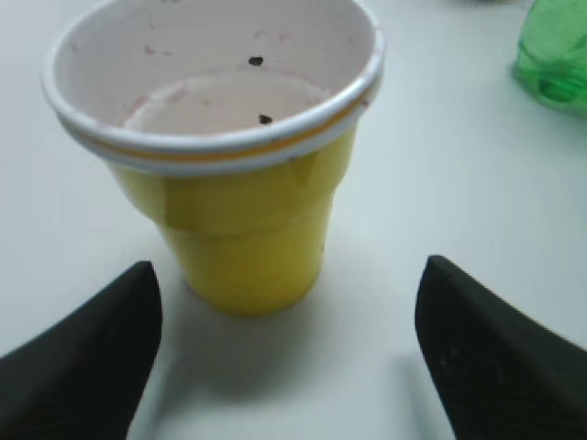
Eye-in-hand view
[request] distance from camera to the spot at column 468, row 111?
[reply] ~20.0 cm
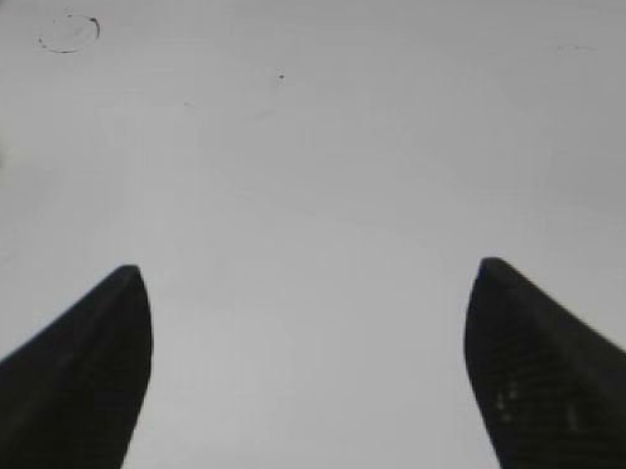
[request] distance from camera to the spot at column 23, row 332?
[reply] ~36.6 cm
